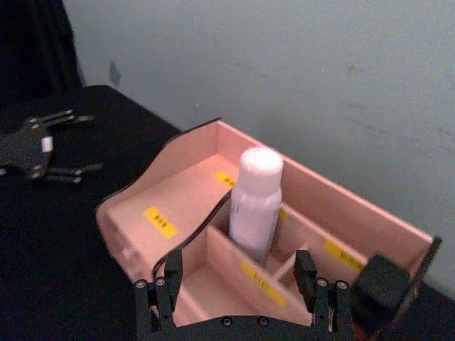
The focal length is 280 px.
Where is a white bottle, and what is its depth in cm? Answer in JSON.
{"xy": [257, 191], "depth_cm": 22.4}
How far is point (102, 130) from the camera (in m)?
0.60
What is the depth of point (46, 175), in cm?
30.9
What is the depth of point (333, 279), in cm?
26.1
